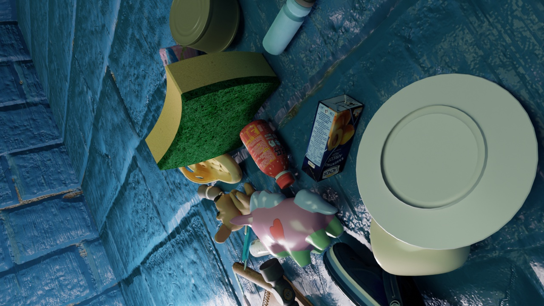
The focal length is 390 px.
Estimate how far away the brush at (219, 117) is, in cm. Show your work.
Edge pixels: (262, 54), (160, 169)
True size across the view ≈ 29.3 cm
Size in the image = sqrt((262 - 160)^2 + (169 - 54)^2) = 154 px
Distance from the camera = focal length * true size / size in the image = 390 * 29.3 / 154 = 74.2 cm
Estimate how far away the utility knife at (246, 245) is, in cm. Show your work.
Edge pixels: (248, 226), (244, 269)
True size across the view ≈ 9.9 cm
Size in the image = sqrt((248 - 244)^2 + (269 - 226)^2) = 43 px
Distance from the camera = focal length * true size / size in the image = 390 * 9.9 / 43 = 89.8 cm
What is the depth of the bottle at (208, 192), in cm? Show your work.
Edge pixels: (198, 188), (223, 193)
True size across the view ≈ 6.6 cm
Size in the image = sqrt((223 - 198)^2 + (193 - 188)^2) = 25 px
Distance from the camera = focal length * true size / size in the image = 390 * 6.6 / 25 = 103.0 cm
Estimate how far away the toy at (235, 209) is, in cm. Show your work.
Edge pixels: (249, 183), (218, 243)
True size across the view ≈ 15.2 cm
Size in the image = sqrt((249 - 218)^2 + (243 - 183)^2) = 68 px
Distance from the camera = focal length * true size / size in the image = 390 * 15.2 / 68 = 87.2 cm
